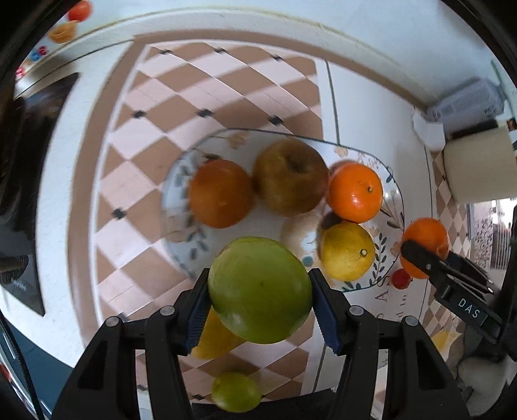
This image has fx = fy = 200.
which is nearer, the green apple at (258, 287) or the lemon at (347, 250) the green apple
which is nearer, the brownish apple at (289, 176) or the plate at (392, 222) the brownish apple
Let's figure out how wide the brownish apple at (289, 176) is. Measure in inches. 2.4 inches
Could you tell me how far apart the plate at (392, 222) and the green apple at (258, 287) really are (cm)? 21.9 centimetres
